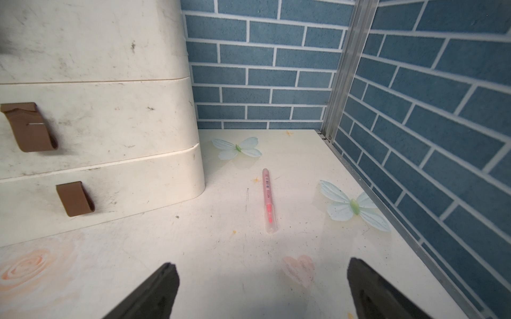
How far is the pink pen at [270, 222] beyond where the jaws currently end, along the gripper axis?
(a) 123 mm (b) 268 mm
a
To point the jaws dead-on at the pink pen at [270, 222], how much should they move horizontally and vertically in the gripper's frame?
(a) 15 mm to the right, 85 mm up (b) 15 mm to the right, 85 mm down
b
